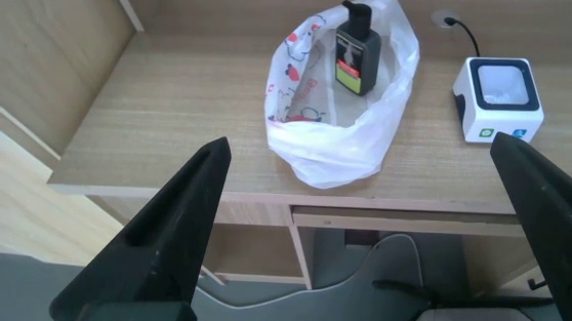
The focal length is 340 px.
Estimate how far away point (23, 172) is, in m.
0.53
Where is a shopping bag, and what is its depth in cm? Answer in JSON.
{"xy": [328, 133], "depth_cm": 39.0}
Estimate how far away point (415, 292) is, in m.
1.05
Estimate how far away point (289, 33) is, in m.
0.63
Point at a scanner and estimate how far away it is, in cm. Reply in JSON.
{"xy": [496, 99], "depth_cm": 46.3}
